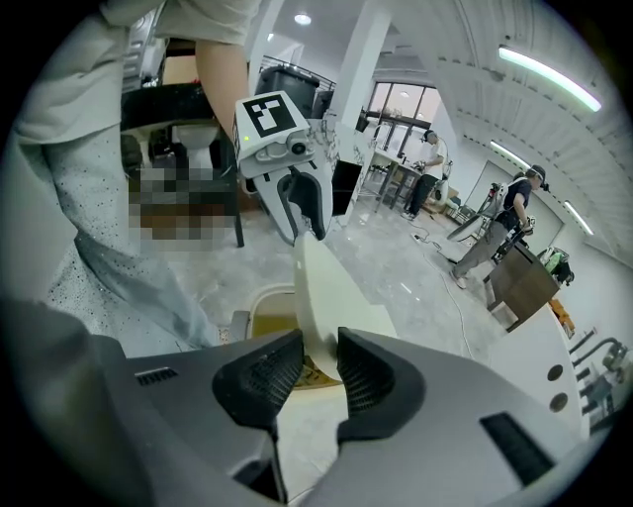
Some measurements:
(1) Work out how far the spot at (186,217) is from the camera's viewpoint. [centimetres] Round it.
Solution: 90
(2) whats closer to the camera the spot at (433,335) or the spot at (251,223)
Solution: spot at (433,335)
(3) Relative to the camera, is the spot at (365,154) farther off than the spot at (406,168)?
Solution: No
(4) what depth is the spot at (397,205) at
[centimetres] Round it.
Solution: 292
